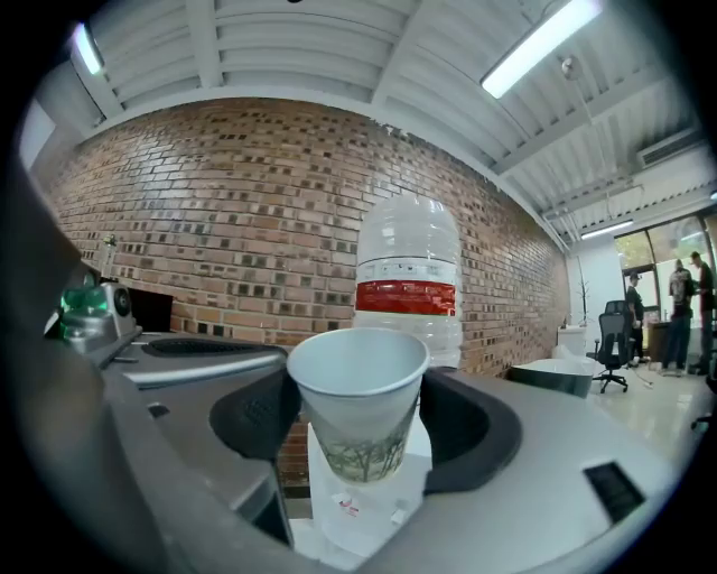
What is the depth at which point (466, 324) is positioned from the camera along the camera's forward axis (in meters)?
0.917

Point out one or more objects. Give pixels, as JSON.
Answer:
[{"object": "cup", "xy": [356, 386]}]

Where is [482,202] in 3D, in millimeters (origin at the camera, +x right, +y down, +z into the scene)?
(1054, -690, 1175)

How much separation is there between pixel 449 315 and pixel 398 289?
0.328ft

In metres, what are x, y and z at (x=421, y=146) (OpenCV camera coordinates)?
(0.484, -1.054, 1.047)

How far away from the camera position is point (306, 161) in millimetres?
742

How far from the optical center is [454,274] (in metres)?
0.279

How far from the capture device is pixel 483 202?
1.184m

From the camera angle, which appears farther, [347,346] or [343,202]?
[343,202]

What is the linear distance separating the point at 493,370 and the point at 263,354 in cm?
149.9

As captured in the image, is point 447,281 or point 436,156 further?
point 436,156

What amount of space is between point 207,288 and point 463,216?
1518mm

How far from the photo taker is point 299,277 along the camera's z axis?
666 mm

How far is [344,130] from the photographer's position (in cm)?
84.8

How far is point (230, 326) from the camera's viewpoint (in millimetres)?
556

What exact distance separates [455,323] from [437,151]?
58.53 inches

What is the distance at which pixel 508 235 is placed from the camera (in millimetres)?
1246

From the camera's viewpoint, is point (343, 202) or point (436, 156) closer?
point (343, 202)
